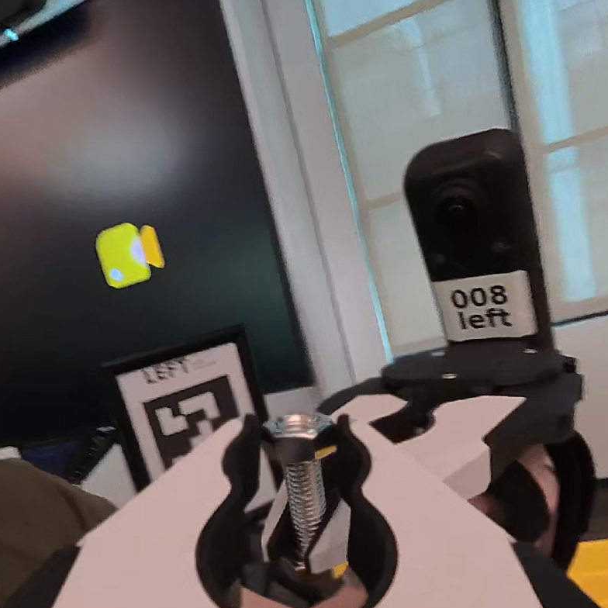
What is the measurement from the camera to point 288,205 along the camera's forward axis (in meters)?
2.817

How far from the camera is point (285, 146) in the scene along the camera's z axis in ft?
9.645

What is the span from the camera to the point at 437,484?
4.04 inches

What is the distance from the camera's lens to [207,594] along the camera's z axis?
0.258 ft

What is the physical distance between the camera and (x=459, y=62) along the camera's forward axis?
115.40 inches

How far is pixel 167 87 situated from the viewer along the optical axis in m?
1.600

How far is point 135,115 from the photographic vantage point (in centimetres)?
162.7

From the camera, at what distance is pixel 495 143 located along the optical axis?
0.245 meters

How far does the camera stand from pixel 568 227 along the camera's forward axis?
2.798 m
